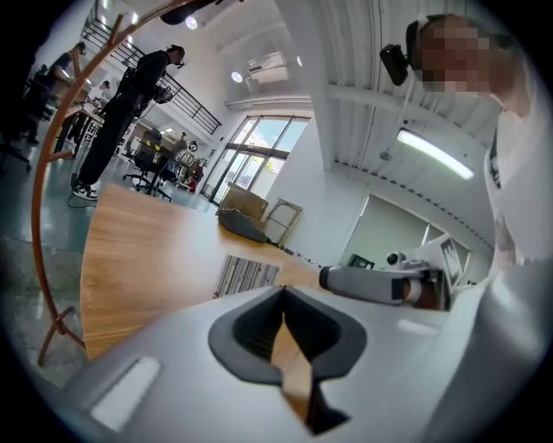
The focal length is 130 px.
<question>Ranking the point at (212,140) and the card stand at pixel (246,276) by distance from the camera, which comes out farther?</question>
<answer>The point at (212,140)</answer>
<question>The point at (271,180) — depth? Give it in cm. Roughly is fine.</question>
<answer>Approx. 395 cm</answer>
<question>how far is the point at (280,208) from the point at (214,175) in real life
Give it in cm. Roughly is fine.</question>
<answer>Approx. 361 cm</answer>
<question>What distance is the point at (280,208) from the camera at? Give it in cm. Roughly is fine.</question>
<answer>Approx. 333 cm</answer>
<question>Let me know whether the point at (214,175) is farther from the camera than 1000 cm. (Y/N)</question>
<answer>N</answer>
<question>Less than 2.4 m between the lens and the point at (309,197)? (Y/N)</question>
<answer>N</answer>
